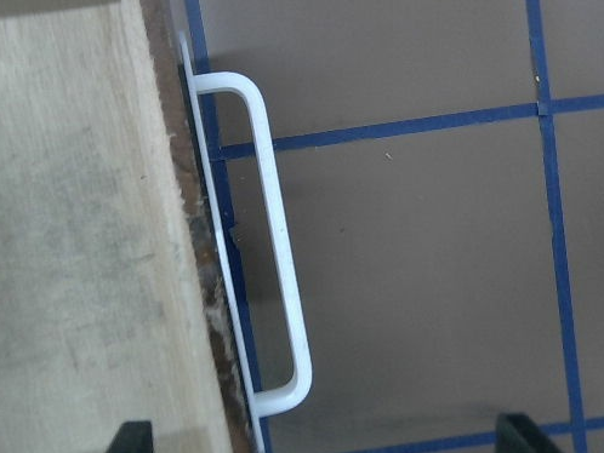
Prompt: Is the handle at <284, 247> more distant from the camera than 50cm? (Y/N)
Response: N.

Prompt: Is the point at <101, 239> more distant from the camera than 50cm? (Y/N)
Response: N.

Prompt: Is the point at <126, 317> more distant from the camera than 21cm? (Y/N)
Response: Y.

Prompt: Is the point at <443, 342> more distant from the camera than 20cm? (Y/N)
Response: Y.

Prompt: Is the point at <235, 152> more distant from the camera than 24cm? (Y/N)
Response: Y.

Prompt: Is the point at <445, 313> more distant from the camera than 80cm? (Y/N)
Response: N.

